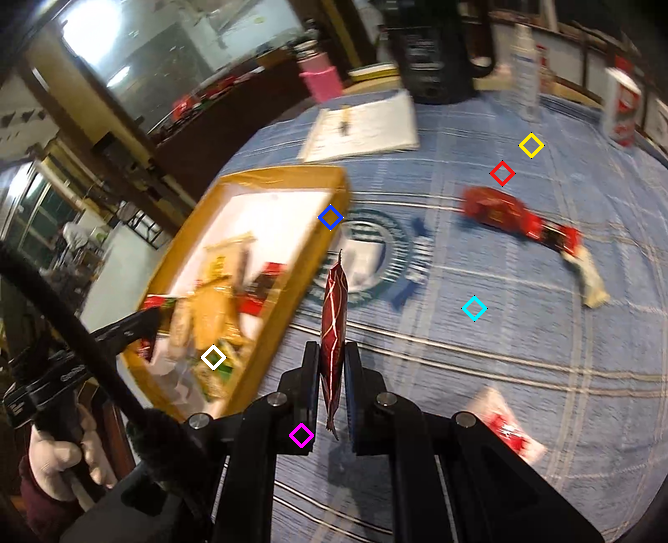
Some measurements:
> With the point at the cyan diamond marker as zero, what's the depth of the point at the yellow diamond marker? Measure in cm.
5.2 centimeters
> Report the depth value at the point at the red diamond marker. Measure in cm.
23.3 centimeters
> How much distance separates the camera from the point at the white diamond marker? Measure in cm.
20.9 centimeters
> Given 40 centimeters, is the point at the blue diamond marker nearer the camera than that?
Yes
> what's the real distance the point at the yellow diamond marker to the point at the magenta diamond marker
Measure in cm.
40.3 centimeters
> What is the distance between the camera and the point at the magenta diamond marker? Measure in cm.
6.8 centimeters
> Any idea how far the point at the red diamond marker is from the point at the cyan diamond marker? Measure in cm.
17.9 centimeters
